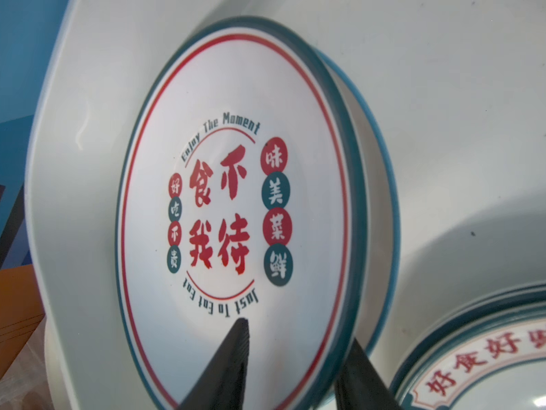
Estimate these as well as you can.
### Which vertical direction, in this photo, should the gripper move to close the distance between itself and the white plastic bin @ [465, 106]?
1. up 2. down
1. up

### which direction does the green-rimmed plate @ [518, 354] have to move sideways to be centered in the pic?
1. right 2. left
2. left

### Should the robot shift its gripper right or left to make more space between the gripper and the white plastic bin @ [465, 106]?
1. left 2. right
1. left

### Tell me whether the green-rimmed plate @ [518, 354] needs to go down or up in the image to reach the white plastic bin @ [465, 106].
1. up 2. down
1. up

